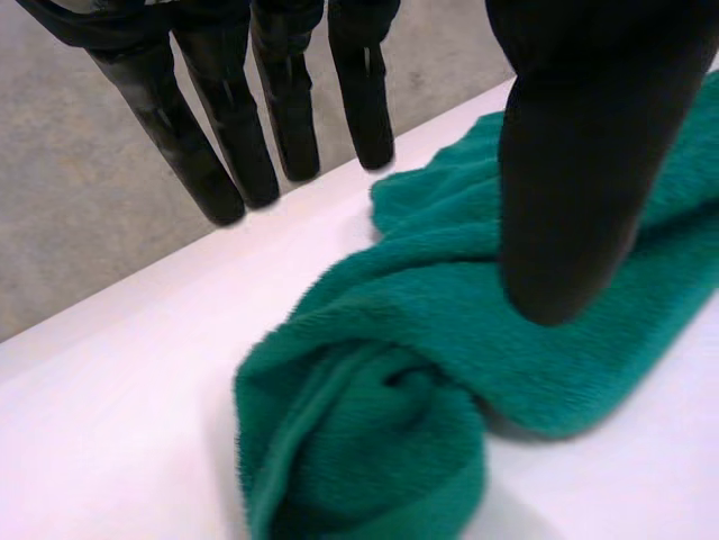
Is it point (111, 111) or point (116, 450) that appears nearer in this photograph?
point (116, 450)

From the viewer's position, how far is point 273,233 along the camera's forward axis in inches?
20.68

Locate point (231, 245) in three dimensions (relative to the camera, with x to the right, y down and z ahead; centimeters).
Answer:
(-15.7, -3.4, 53.8)

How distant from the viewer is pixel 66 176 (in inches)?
21.88

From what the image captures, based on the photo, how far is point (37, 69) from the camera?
0.514m

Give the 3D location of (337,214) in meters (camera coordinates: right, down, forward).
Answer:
(-0.026, -0.068, 0.503)

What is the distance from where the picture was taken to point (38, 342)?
0.494 metres

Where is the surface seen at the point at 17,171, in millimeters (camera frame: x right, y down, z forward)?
(-418, -124, 532)

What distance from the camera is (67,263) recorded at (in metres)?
0.583

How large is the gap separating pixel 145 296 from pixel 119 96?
268mm

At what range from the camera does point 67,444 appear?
12.14 inches

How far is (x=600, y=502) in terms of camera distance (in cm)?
17.5

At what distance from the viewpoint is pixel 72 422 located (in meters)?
0.330

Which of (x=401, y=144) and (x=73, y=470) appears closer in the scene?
(x=73, y=470)

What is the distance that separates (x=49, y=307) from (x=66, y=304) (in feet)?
0.064

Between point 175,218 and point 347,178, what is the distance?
25.3 centimetres

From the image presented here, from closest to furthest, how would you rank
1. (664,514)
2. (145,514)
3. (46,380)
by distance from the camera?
(664,514), (145,514), (46,380)

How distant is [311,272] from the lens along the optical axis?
15.74 inches

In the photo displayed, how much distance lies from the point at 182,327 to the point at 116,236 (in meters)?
0.288

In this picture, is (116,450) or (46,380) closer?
(116,450)

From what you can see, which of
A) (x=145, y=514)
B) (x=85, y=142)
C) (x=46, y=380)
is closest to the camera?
(x=145, y=514)

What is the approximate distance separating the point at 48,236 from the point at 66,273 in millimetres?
53

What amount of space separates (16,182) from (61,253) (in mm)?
98
